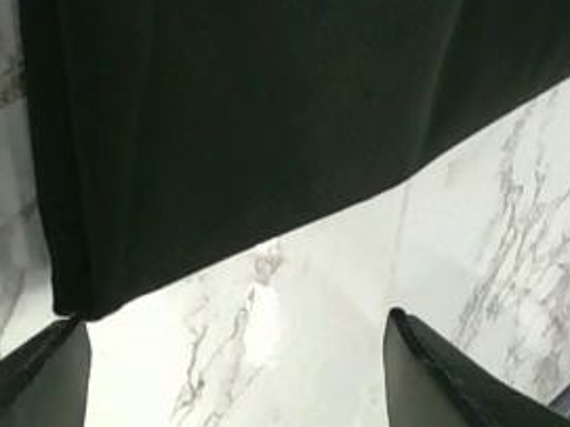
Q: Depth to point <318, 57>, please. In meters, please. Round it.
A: Around 0.16 m.
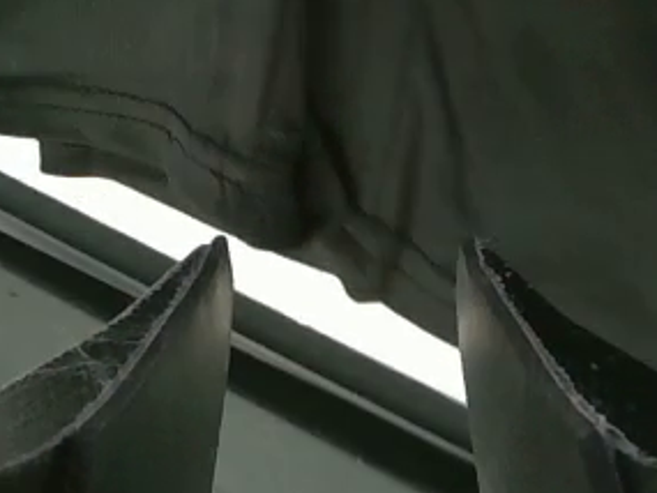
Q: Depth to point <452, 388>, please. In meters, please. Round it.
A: Around 0.23 m.
